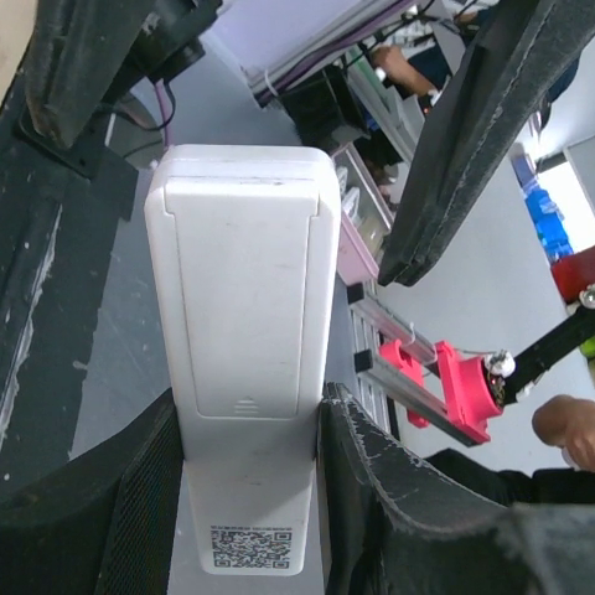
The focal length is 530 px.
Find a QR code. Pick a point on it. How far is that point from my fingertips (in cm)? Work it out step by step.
Where the fingertips would meet: pixel (259, 390), depth: about 14.8 cm
QR code: pixel (248, 546), depth: about 16.8 cm
Forward = object depth - fingertip depth = 16.8 - 14.8 = 2.0 cm
Right of the fingertips: about -0.5 cm
Down from the fingertips: about 5.3 cm
Distance = sqrt(forward^2 + right^2 + down^2) = sqrt(2.0^2 + (-0.5)^2 + 5.3^2) = 5.7 cm
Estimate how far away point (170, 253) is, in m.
0.098
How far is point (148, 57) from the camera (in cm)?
39.4
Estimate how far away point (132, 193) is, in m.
0.479
